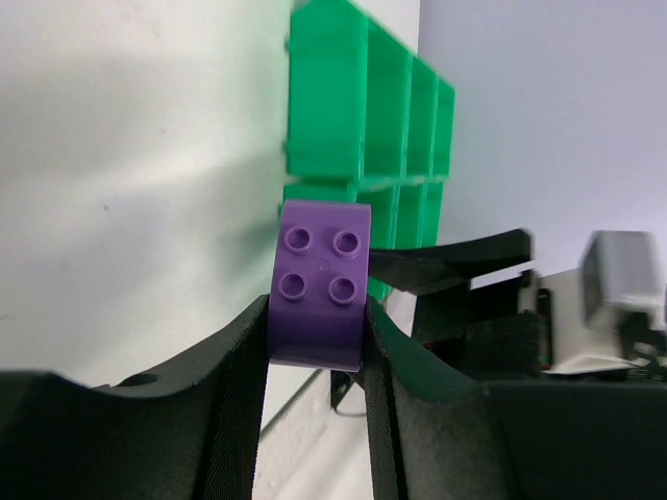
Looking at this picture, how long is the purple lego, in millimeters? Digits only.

54

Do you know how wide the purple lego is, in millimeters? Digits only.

31

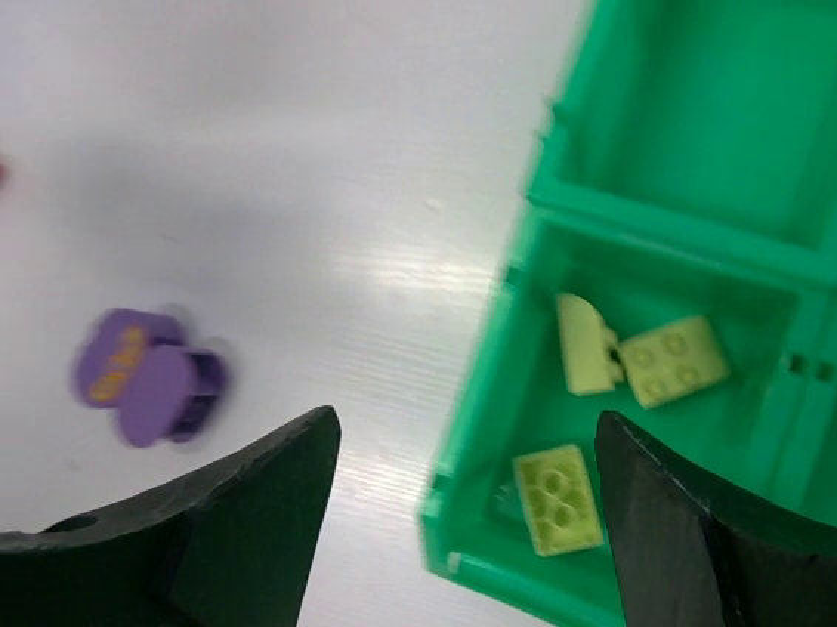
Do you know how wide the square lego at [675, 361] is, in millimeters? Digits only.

43

